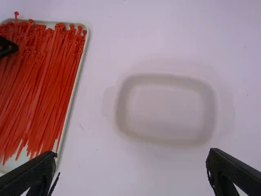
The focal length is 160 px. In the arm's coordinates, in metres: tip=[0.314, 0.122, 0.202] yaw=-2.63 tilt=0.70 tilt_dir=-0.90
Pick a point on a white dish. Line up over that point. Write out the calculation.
White dish: at (165, 108)
Spot straight below the gripper: (148, 144)
Error right in the image ~ 0.038 m
Error up in the image ~ 0.074 m
Image right, in the arm's axes = (cos(yaw), sin(yaw)) = (cos(-2.63), sin(-2.63)) = (-0.872, -0.490)
Image up, in the arm's axes = (-sin(yaw), cos(yaw)) = (0.490, -0.872)
Move = error right * image right + error up * image up = 0.038 * (-0.872, -0.490) + 0.074 * (0.490, -0.872) = (0.003, -0.083) m
Target = tip + move = (0.314, 0.122) + (0.003, -0.083) = (0.317, 0.039) m
Length of the move = sqrt(0.003**2 + (-0.083)**2) = 0.083 m
Already lined up (within 0.02 m)? 0.083 >= 0.02, so no
